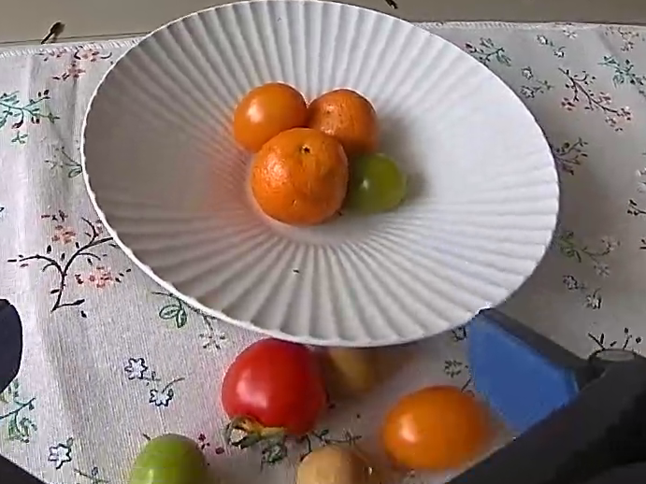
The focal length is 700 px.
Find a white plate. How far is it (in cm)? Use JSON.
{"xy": [173, 240], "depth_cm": 26.8}
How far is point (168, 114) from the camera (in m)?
0.33
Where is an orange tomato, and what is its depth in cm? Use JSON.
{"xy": [432, 427], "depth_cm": 22.4}
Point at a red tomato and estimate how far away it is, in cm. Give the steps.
Location: (273, 385)
Endpoints: (225, 375), (329, 398)
Size in pixels = √((329 - 225)² + (398 - 375)²) = 107 px
True size ≈ 3.8 cm
Distance from the camera = focal length × true size / size in pixels = 700 × 3.8 / 107 = 24.9 cm
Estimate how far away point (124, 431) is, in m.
0.24
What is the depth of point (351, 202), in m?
0.31
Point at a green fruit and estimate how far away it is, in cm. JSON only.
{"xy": [170, 466], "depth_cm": 20.8}
